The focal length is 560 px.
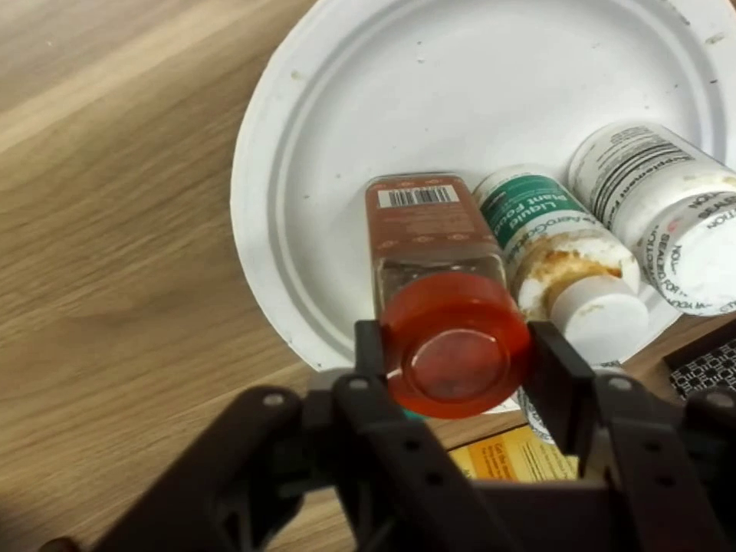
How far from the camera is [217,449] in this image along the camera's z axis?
0.101 metres

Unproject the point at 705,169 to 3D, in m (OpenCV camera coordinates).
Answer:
(0.110, -0.035, 0.187)

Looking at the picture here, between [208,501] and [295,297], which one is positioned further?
[295,297]

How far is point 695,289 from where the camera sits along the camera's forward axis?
0.603 ft

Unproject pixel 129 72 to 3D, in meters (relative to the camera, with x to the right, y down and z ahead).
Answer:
(-0.092, -0.079, 0.216)

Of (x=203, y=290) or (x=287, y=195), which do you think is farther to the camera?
(x=203, y=290)

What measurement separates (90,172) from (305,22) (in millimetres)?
112

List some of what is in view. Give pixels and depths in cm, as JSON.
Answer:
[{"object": "red-capped jar", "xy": [428, 219], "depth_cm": 19.5}, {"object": "white plate", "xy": [444, 93], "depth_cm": 22.7}, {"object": "wooden counter", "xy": [51, 268], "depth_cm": 25.4}]

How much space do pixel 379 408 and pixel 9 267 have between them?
8.56 inches

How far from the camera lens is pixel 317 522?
360 millimetres

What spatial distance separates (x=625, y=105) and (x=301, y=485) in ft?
0.666

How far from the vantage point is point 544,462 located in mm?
301

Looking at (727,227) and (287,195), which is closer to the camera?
(727,227)

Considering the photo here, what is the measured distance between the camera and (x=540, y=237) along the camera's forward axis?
0.193 m

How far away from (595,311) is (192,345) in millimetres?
194

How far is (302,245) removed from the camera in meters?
0.250

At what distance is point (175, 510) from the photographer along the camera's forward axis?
86 millimetres

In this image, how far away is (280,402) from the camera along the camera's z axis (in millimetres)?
115
